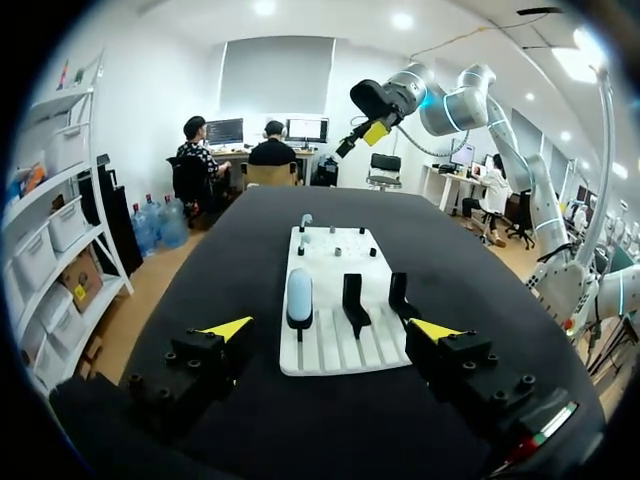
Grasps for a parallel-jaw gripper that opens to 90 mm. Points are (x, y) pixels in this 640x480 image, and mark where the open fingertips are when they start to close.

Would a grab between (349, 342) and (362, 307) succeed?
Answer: No

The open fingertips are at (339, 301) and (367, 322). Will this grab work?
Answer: No

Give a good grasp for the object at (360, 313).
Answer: [[334, 312], [371, 310]]

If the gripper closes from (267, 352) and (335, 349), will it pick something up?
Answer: No

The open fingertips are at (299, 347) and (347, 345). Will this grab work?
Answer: No

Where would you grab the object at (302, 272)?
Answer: [[277, 306], [322, 307]]

